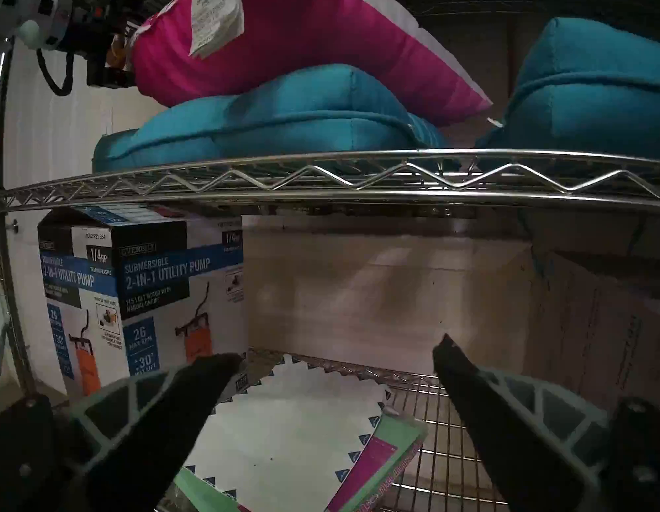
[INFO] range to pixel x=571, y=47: 5.7 inches.
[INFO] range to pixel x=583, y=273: 14.6 inches.
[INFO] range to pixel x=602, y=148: 5.9 inches.
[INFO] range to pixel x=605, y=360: 10.9 inches.
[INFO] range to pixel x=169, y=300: 16.5 inches.
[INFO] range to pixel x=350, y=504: 12.3 inches.
